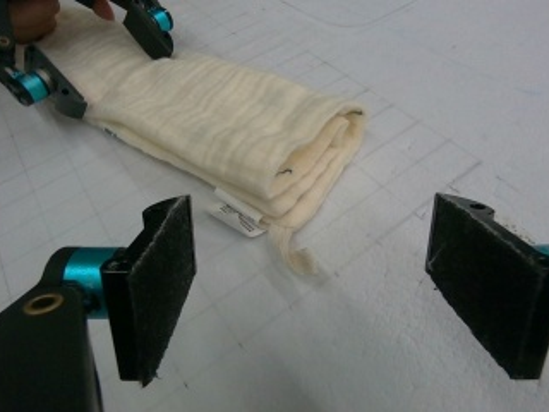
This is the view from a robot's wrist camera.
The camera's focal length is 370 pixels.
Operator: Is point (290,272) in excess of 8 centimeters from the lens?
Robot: yes
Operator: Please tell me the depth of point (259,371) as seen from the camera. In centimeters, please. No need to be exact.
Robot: 13 centimeters
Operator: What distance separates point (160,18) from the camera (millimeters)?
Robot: 247 millimeters
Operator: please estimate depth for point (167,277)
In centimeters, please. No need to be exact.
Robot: 9 centimeters
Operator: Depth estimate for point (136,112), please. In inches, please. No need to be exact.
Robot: 8 inches
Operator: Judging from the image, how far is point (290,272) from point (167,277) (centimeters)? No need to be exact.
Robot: 8 centimeters
